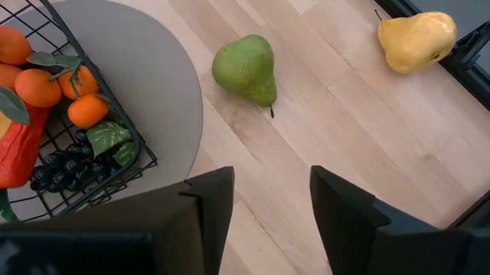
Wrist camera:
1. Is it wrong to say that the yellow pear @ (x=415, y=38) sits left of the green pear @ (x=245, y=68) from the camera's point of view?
Yes.
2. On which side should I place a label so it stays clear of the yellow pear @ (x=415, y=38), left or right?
Left.
